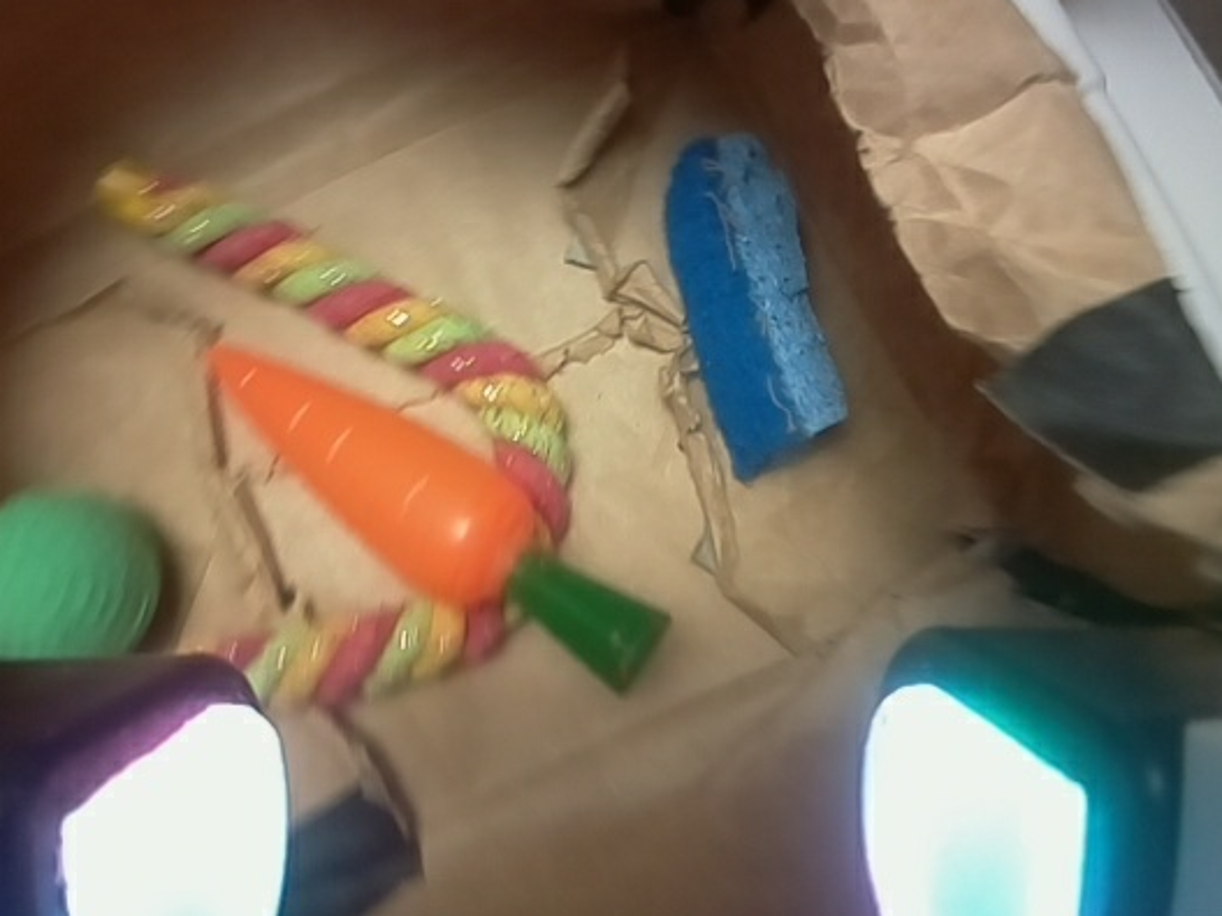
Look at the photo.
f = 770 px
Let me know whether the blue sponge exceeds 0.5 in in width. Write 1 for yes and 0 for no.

1

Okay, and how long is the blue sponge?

~2.9 in.

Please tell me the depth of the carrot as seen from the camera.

~6.7 in.

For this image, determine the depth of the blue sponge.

~6.4 in.

